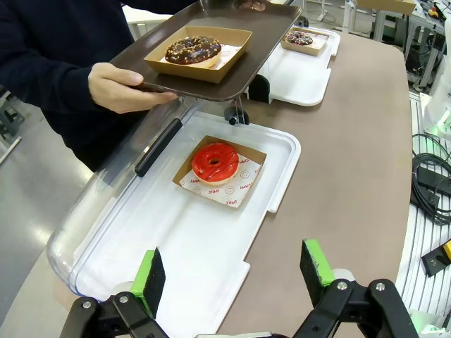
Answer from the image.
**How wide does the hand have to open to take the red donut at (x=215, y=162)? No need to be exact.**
9 centimetres.

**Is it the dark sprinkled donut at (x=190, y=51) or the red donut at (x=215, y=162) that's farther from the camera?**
The red donut.

